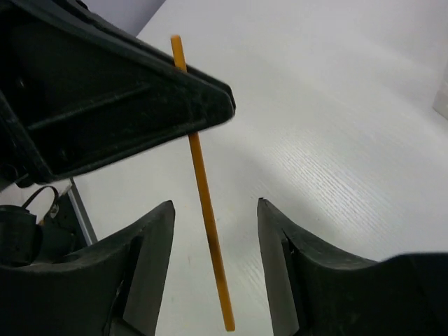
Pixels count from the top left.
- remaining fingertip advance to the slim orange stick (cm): 4
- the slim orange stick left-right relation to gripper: left
